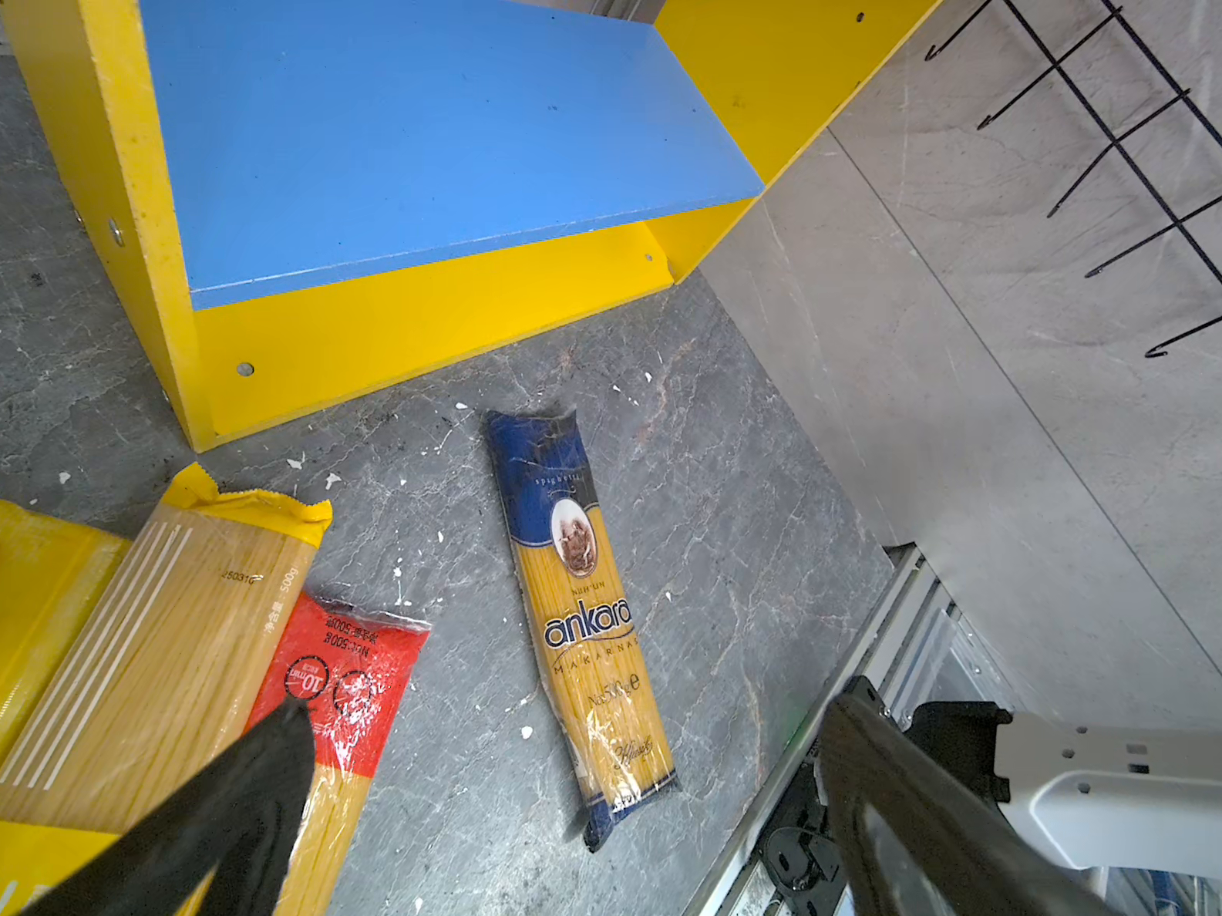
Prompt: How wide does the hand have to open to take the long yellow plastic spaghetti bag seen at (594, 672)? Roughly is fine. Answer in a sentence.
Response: The long yellow plastic spaghetti bag seen at (594, 672) measures 76 millimetres across.

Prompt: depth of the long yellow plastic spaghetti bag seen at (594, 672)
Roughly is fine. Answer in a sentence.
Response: The long yellow plastic spaghetti bag seen at (594, 672) appears at a camera distance of 349 millimetres.

